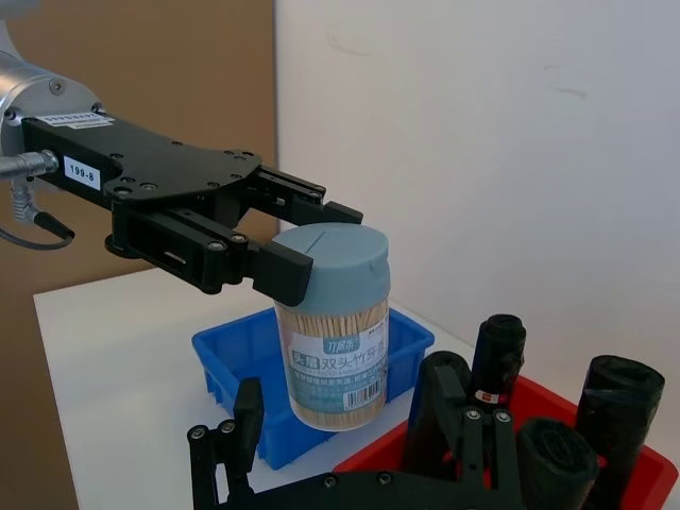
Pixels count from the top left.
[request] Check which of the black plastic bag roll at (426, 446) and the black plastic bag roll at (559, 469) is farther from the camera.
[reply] the black plastic bag roll at (426, 446)
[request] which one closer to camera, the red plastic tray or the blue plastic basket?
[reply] the red plastic tray
